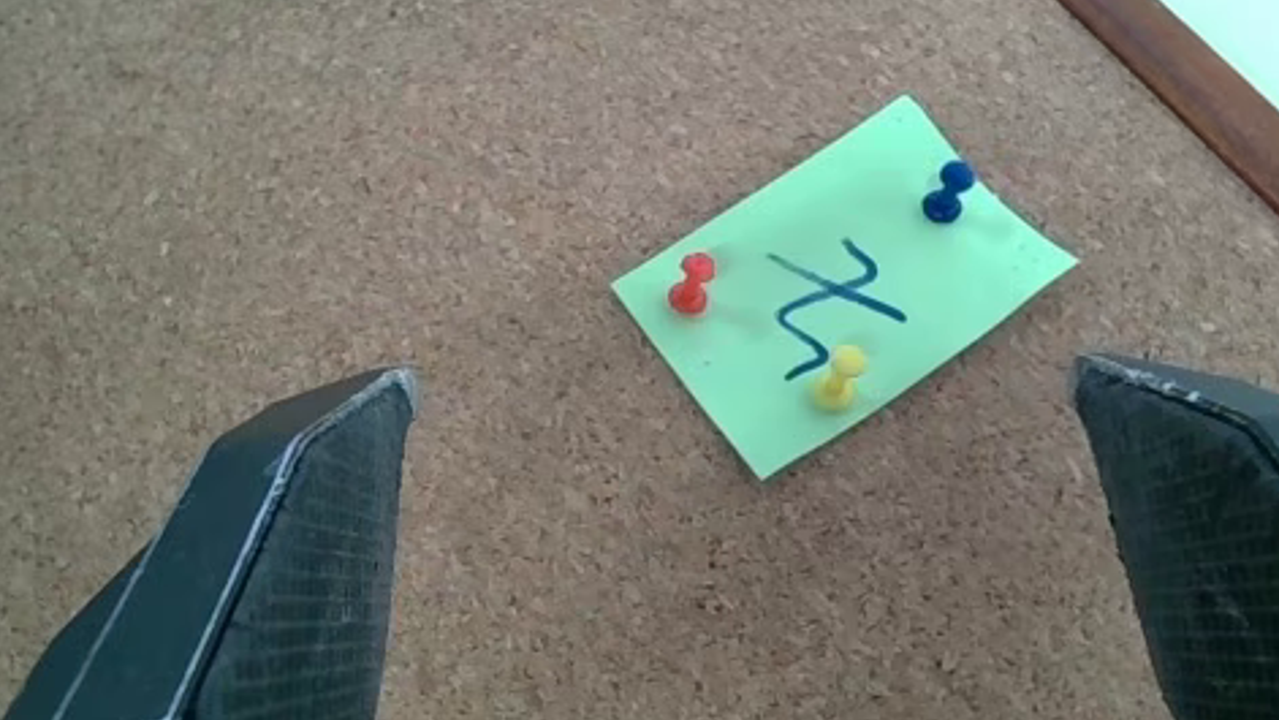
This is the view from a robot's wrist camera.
As the image shows it, is the green note left or right of the red pushpin seen at (691, 297)?
[a] right
[b] left
a
How far should the red pushpin seen at (691, 297) move left/right, up/down and forward/back, in the camera's frame, to reach where the yellow pushpin seen at (835, 392) is?
[a] left by 2.6 cm, down by 1.8 cm, back by 0.5 cm
[b] right by 2.6 cm, down by 1.8 cm, back by 0.5 cm
b
Is the measured width of the green note below 4 cm?
[a] No
[b] Yes
a
